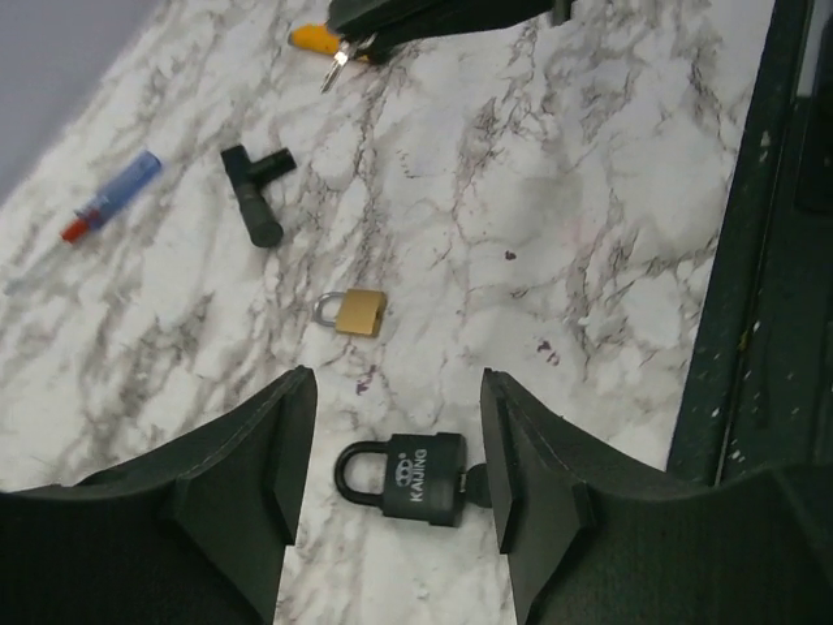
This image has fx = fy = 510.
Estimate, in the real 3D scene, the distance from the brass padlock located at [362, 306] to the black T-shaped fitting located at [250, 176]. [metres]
0.179 m
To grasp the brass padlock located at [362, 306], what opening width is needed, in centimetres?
3.5 cm
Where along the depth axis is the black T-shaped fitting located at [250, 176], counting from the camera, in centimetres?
46.4 cm
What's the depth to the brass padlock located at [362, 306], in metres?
0.392 m
